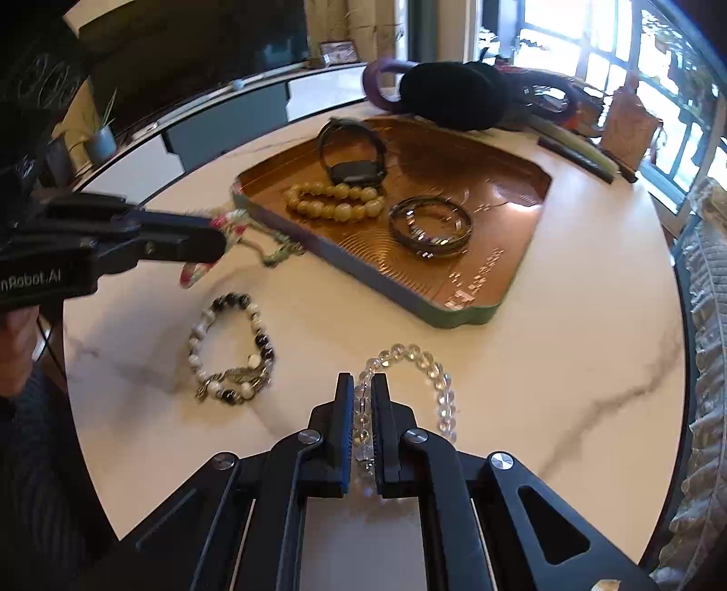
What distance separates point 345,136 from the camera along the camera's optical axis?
30.8cm

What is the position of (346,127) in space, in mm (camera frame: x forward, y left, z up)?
(188, 12, 143)

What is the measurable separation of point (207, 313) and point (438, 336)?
0.139m

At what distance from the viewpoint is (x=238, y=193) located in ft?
0.693

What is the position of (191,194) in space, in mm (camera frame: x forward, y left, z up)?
(263, 199, 134)

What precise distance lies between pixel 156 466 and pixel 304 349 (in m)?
0.113

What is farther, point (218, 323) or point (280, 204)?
point (280, 204)

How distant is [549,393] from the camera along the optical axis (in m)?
0.123

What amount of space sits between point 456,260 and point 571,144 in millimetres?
462

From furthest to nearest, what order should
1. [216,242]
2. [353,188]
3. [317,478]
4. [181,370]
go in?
[353,188]
[181,370]
[216,242]
[317,478]

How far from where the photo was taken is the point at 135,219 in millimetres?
87

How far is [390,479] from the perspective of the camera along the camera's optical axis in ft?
0.214

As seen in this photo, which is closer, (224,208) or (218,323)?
(218,323)

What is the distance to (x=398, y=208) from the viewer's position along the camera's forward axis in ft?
0.678

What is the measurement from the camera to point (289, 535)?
1.74 inches

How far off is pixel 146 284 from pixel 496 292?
10.46 inches

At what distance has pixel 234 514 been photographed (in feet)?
0.167

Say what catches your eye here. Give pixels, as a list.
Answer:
- clear crystal bracelet (427,368)
- black-and-white bead bracelet (232,350)
